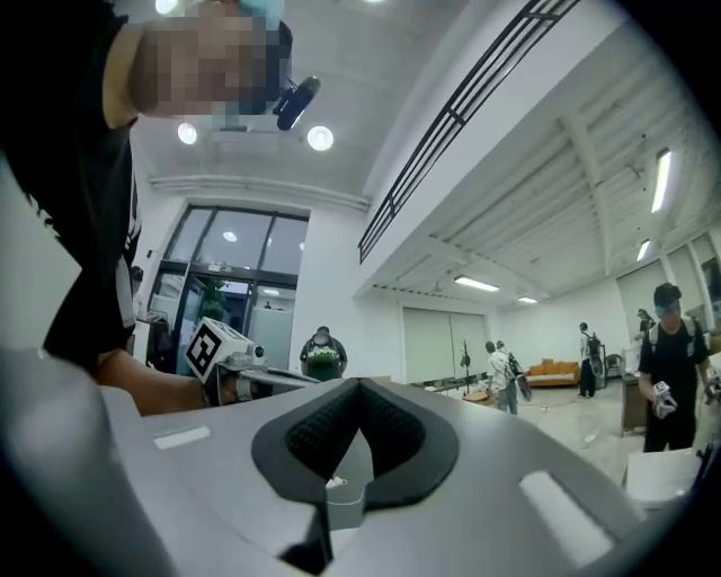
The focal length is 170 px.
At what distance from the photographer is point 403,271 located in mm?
3048

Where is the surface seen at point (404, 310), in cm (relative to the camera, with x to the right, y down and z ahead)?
(108.4, 48.4, 409.7)

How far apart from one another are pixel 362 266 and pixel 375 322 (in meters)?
1.27

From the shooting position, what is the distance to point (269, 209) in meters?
3.75

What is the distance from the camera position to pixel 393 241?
2037mm

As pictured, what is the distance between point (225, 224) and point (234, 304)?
2.05 metres

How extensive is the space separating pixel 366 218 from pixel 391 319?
8.628 ft

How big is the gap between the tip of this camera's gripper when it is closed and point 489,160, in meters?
1.48

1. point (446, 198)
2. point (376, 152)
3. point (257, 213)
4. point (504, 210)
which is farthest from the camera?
point (257, 213)

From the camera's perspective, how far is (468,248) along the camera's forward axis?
7.317ft

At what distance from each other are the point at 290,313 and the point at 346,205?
2992mm

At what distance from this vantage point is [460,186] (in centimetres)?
107.9

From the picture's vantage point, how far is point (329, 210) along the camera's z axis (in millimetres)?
4041

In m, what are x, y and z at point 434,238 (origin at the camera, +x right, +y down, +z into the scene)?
(0.972, -0.697, 2.103)

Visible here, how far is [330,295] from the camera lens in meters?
3.49

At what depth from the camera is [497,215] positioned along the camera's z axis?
5.121 ft

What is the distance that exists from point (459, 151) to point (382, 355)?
350.1cm

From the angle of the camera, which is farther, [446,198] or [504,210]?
[504,210]

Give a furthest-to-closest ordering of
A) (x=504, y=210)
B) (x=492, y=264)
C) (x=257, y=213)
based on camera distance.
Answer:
(x=257, y=213) > (x=492, y=264) > (x=504, y=210)

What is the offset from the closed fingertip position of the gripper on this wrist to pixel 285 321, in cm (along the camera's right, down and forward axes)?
(-151.4, 57.1, 314.1)

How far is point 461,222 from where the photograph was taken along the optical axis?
5.794 feet

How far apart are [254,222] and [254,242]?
60.1 centimetres

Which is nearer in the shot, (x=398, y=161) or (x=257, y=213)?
(x=398, y=161)

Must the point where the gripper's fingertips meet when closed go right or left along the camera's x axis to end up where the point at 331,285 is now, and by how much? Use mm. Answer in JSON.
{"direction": "left", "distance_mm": 608}

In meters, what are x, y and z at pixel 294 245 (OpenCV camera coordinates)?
(-1.559, -1.076, 3.783)

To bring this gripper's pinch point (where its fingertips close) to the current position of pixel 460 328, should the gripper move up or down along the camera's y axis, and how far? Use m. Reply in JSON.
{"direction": "down", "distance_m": 1.045}
